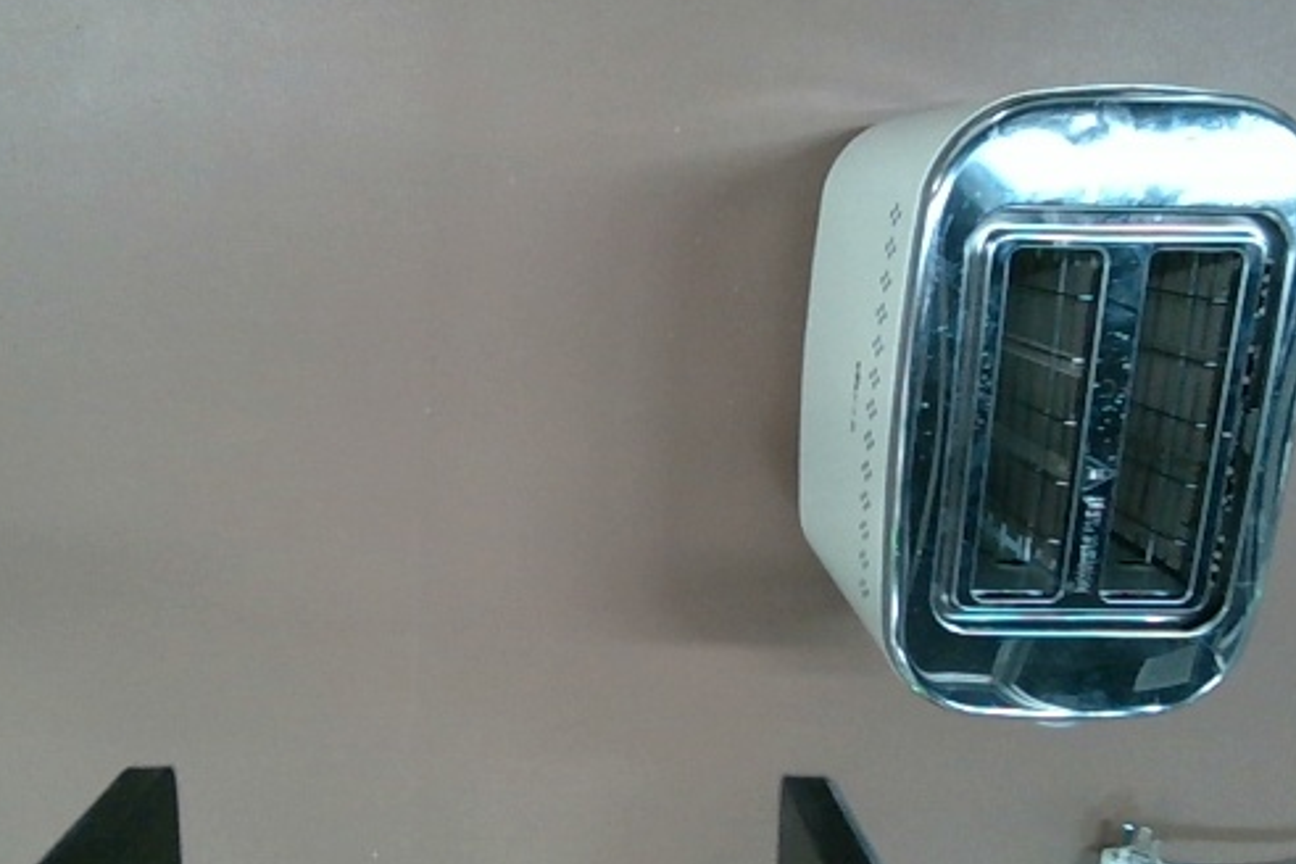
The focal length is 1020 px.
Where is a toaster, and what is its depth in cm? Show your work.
Position in the image: (1065, 277)
Opposite edges: (1021, 714), (1083, 88)
Apparent size = sqrt((1083 - 1021)^2 + (714 - 88)^2) = 629 px
Real size: about 24.7 cm
Depth = focal length * real size / apparent size = 1020 * 24.7 / 629 = 40.1 cm
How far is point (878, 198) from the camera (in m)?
0.431
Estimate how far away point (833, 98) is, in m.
0.536
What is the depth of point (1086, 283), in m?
0.387
